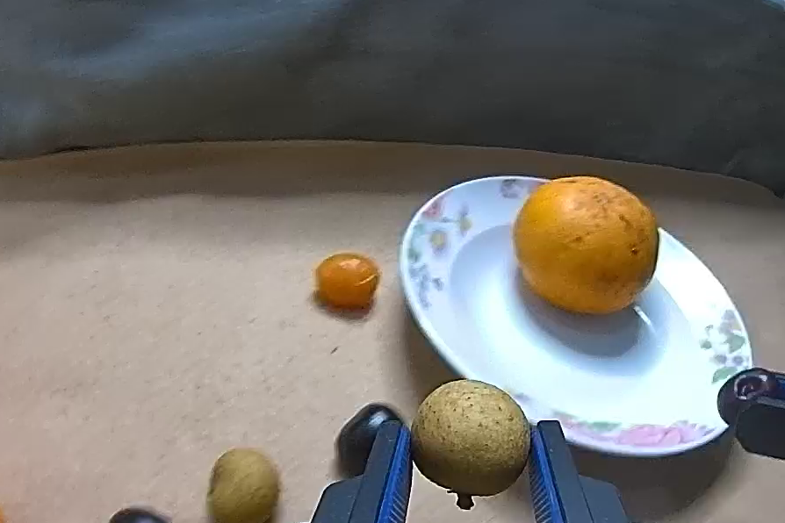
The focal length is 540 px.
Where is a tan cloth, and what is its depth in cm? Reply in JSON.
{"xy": [127, 314], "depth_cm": 19.8}
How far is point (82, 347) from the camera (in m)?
0.181
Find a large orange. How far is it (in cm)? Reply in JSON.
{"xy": [586, 235], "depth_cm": 23.5}
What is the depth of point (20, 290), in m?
0.185
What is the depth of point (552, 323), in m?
0.262
